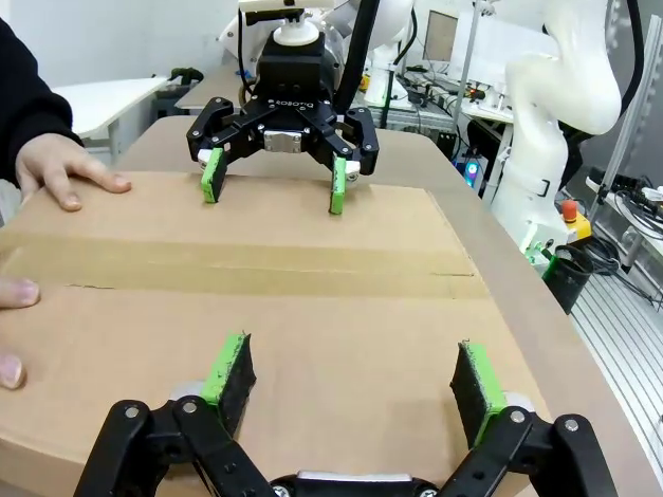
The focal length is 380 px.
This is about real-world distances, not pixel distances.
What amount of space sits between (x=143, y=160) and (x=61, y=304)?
1.581ft

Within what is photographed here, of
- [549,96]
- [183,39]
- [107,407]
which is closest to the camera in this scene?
[107,407]

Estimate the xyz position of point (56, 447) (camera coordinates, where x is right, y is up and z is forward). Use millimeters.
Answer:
(-108, -78, 108)

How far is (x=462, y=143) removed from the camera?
5.656ft

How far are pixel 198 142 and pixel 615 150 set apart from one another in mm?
945

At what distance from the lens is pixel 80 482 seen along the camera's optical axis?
0.221ft

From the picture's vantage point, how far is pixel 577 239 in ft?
2.31

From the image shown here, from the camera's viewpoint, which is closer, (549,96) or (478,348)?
(478,348)

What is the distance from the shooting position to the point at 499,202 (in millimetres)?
648

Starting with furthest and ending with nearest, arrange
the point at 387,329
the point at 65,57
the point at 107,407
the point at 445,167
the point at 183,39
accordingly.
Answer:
the point at 183,39, the point at 65,57, the point at 445,167, the point at 387,329, the point at 107,407

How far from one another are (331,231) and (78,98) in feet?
3.72

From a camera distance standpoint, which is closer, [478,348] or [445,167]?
[478,348]

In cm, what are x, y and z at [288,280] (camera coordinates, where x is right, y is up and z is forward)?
(-2.3, -1.7, 20.3)

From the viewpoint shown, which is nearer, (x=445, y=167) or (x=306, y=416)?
(x=306, y=416)

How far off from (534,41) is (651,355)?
1.45m

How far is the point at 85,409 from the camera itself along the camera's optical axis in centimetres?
12.3

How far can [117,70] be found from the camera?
2051 mm

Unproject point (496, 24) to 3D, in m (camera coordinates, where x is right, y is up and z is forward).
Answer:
(0.705, 0.963, 1.345)

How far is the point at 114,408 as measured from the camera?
0.09 meters

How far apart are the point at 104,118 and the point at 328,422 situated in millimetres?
900

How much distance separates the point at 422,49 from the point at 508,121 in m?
0.99

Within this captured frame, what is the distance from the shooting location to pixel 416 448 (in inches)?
5.01

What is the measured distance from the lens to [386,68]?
145.5 centimetres
